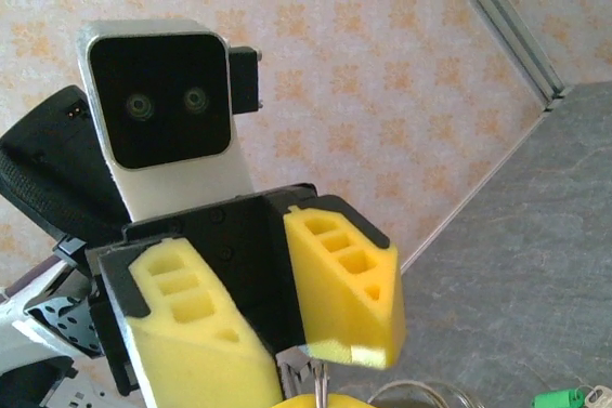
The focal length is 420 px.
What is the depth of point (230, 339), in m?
0.10
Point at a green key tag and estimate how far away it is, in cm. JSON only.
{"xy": [564, 400], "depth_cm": 38.8}
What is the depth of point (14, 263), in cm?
68.9
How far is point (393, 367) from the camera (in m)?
0.60
